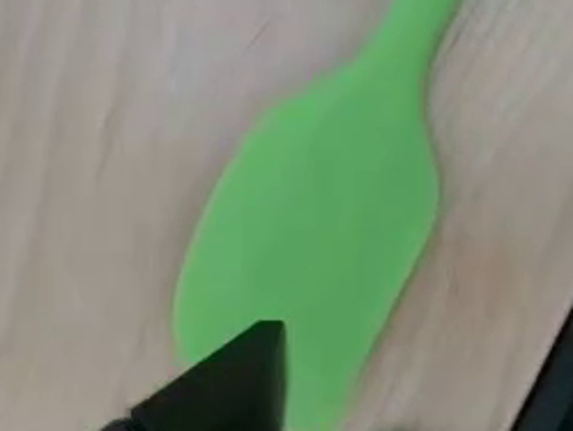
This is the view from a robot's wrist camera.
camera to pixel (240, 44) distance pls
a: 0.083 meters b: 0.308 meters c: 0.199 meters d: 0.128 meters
d: 0.128 meters
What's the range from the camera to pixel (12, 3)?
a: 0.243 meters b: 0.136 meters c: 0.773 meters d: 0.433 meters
b: 0.136 meters
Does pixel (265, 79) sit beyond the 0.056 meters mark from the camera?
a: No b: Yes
b: Yes
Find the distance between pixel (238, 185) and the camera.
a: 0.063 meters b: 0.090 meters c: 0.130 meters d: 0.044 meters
c: 0.130 meters
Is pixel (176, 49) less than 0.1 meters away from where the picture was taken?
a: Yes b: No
b: No
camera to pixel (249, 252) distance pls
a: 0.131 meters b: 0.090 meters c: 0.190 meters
a: 0.131 meters
